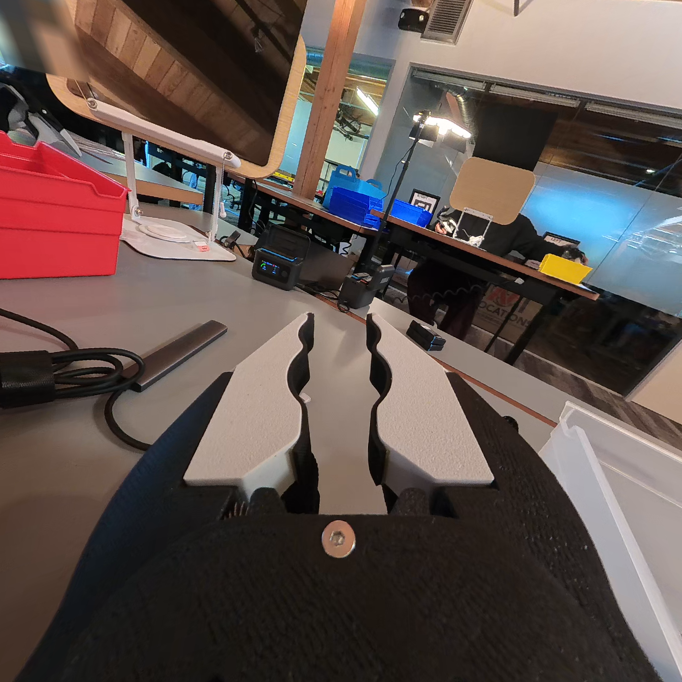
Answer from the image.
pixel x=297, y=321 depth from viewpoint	123 mm
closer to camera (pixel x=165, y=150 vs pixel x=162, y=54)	pixel x=162, y=54
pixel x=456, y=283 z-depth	1626 mm
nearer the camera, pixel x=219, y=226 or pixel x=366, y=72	pixel x=219, y=226
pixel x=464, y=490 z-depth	62 mm
